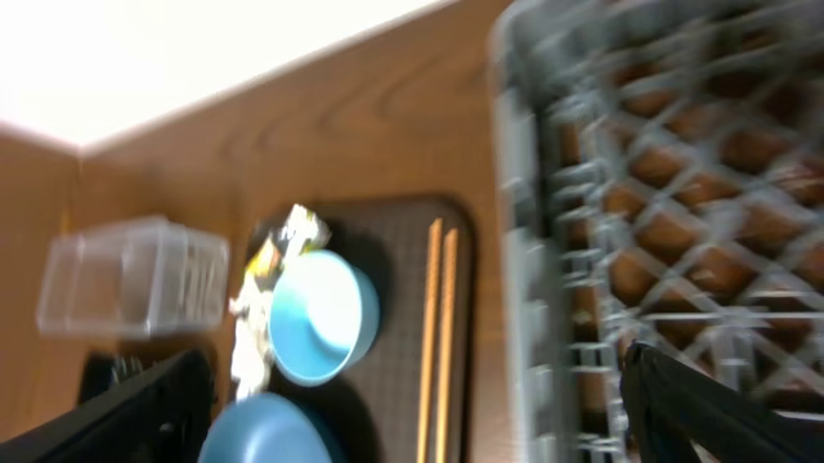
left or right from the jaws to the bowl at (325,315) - Left.
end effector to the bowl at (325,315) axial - 293 mm.
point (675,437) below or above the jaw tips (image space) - Below.
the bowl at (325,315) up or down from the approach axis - Down.
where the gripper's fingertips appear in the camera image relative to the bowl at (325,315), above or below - Below.
